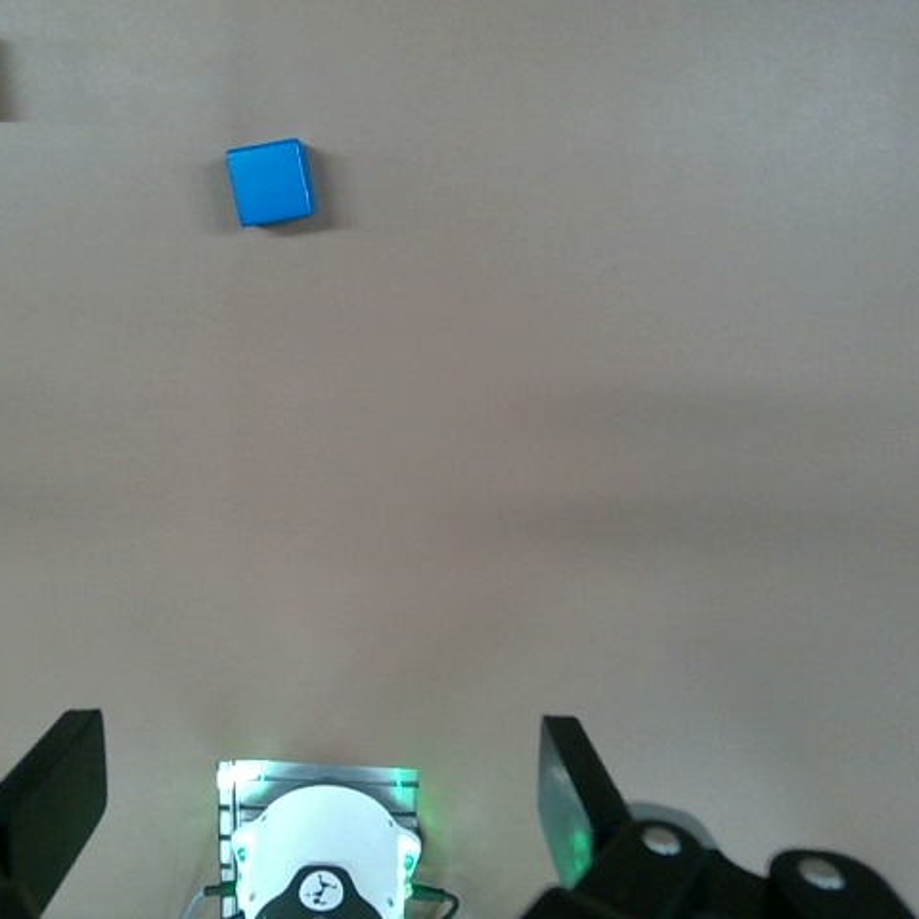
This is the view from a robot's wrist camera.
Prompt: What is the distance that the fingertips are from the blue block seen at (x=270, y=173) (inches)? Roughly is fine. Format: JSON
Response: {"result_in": 16}

